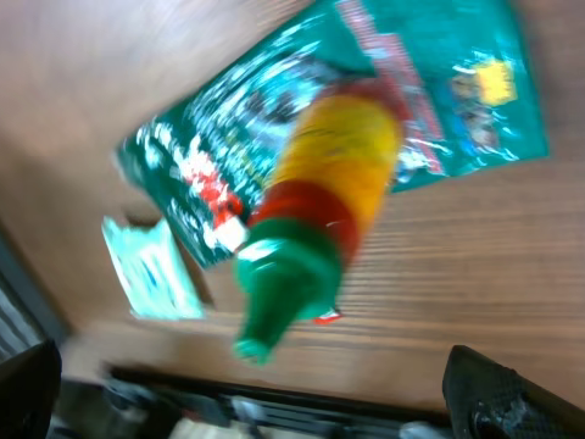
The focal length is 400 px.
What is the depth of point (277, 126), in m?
0.270
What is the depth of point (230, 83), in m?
0.269
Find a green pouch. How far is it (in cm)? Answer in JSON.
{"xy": [440, 46], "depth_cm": 20.3}
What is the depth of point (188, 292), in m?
0.410
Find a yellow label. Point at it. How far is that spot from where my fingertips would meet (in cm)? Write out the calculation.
Where the fingertips would meet: at (252, 364), depth ≈ 9.5 cm
Yellow label: at (494, 71), depth ≈ 20.2 cm
Ahead = object depth − fingertip depth = 20.2 − 9.5 = 10.7 cm
Right of the fingertips ≈ 12.4 cm
Down from the fingertips ≈ -11.1 cm
Straight-line distance = √(ahead² + right² + down²) = √(10.7² + 12.4² + (-11.1)²) = 19.8 cm
